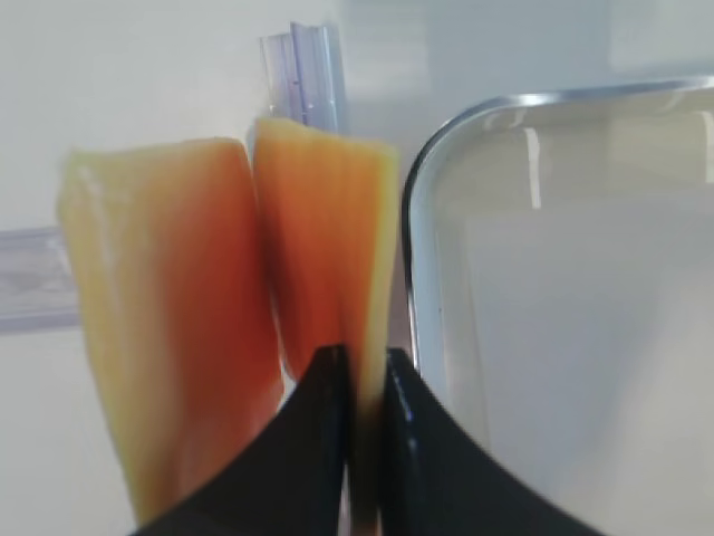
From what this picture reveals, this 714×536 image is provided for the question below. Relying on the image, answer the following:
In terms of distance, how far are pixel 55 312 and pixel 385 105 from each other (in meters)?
0.13

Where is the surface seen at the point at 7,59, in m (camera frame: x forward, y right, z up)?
(0.166, -0.106, 0.055)

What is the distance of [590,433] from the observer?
192mm

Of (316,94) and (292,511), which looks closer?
(292,511)

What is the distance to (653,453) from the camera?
0.629 feet

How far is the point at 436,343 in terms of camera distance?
0.18 metres

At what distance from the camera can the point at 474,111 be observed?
0.16 m

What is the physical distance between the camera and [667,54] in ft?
0.51

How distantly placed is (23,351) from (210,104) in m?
0.11

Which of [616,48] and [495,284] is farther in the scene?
[495,284]

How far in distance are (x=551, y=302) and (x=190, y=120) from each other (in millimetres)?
128

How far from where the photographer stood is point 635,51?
0.509ft

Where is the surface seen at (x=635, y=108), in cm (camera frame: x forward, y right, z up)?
(15.9, 8.0, 3.9)

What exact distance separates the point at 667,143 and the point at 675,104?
0.037ft

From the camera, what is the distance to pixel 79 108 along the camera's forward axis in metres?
0.17

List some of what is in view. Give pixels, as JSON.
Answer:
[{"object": "upright pale yellow-orange cheese slice", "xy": [326, 239]}]

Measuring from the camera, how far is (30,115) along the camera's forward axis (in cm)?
17.0
